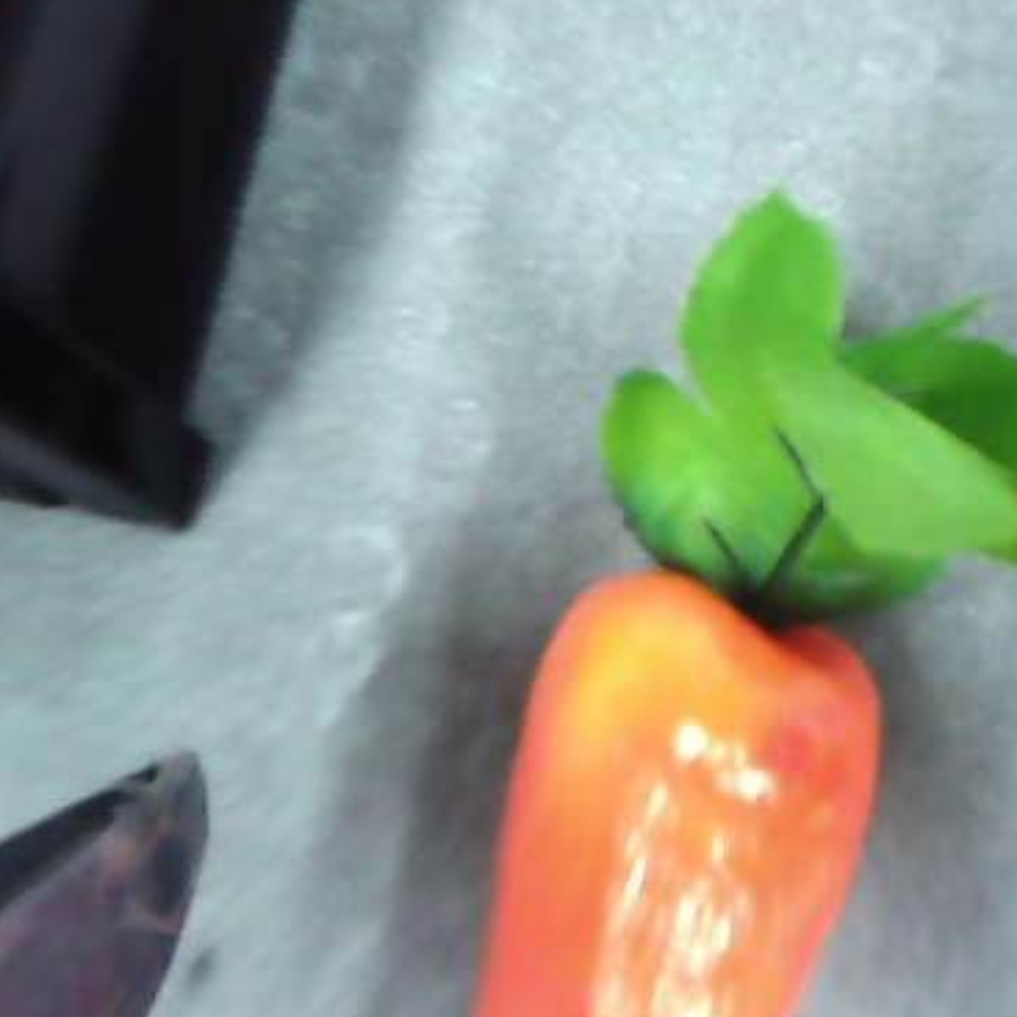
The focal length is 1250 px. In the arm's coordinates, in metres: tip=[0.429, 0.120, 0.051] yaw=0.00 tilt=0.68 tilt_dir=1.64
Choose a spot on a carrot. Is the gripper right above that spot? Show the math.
Carrot: at (680, 885)
Where the gripper would land: (644, 786)
Error right in the image ≈ 0.004 m
Error up in the image ≈ -0.010 m
Image right, in the arm's axes = (cos(yaw), sin(yaw)) = (cos(0.00), sin(0.00)) = (1.000, 0.000)
Image up, in the arm's axes = (-sin(yaw), cos(yaw)) = (0.000, 1.000)
Move = error right × image right + error up × image up = 0.004 × (1.000, 0.000) + (-0.010) × (0.000, 1.000) = (0.004, -0.010) m
Goal = tip + move = (0.429, 0.120) + (0.004, -0.010) = (0.433, 0.110) m
Length of the move = √(0.004² + (-0.010)²) = 0.011 m
Lined up (within 0.02 m)? 0.011 < 0.02, so yes
